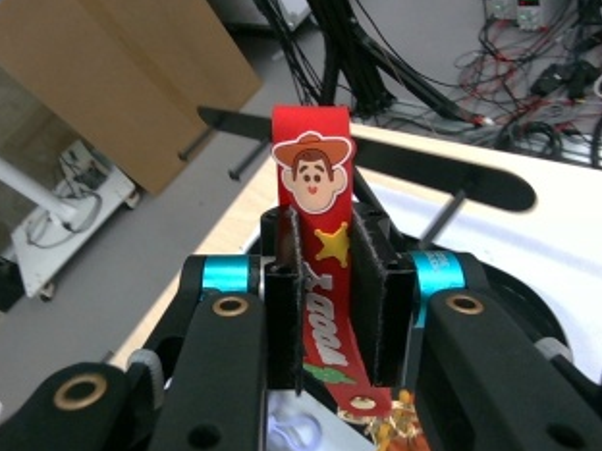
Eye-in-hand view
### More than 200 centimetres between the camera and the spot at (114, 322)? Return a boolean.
False

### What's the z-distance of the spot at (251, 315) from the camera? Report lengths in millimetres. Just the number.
67

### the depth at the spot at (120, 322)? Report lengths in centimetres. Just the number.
142.0

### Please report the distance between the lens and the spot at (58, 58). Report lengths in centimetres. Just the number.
134.5

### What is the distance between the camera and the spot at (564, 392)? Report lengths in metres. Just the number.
0.053

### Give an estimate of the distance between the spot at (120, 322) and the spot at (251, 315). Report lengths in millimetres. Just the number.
1523

